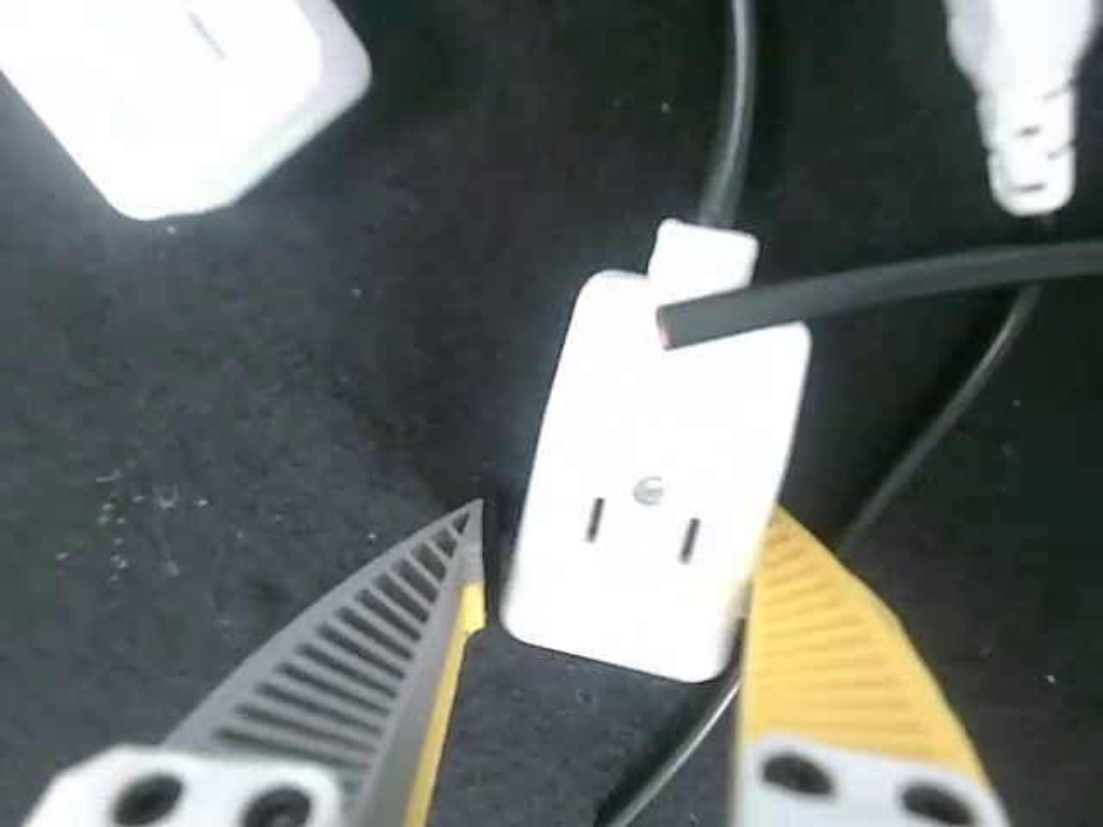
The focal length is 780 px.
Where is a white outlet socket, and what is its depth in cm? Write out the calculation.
Position in the image: (664, 500)
Endpoints: (609, 662), (717, 231)
Size in the image = √((717 − 609)² + (662 − 231)²) = 444 px
Actual size ≈ 5.9 cm
Depth = focal length × actual size / size in the image = 780 × 5.9 / 444 = 10.4 cm
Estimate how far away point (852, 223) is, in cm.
10.0
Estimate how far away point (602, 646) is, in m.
0.11
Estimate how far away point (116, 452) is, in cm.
11.6
